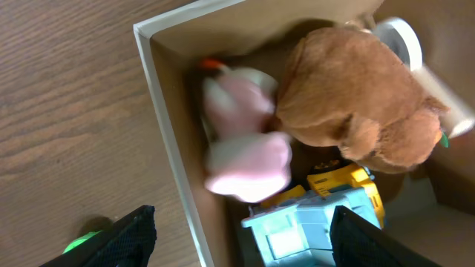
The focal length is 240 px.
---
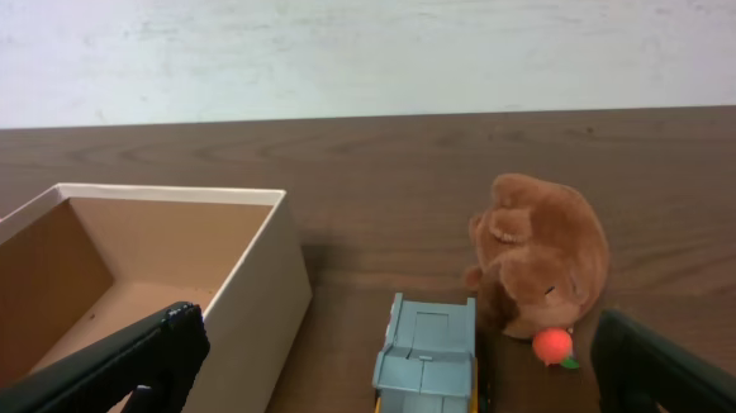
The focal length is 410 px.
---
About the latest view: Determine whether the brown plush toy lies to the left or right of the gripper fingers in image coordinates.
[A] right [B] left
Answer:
A
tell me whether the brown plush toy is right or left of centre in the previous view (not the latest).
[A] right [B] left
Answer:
A
